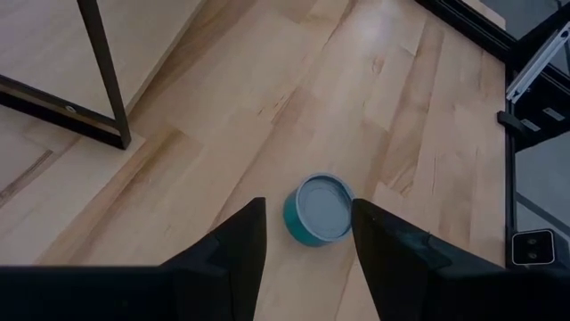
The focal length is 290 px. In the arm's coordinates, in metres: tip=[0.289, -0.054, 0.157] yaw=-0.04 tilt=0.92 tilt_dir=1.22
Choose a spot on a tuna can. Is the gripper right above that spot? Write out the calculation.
Tuna can: at (319, 209)
Spot straight below the gripper: (226, 275)
Error right in the picture ≈ 0.077 m
Error up in the picture ≈ 0.059 m
Picture right, in the arm's axes = (cos(yaw), sin(yaw)) = (cos(-0.04), sin(-0.04)) = (0.999, -0.040)
Picture up, in the arm's axes = (-sin(yaw), cos(yaw)) = (0.040, 0.999)
Move = error right * picture right + error up * picture up = 0.077 * (0.999, -0.040) + 0.059 * (0.040, 0.999) = (0.079, 0.056) m
Target = tip + move = (0.289, -0.054) + (0.079, 0.056) = (0.368, 0.002) m
Distance to move = sqrt(0.079^2 + 0.056^2) = 0.097 m
Lined up (within 0.02 m)? 0.097 >= 0.02, so no
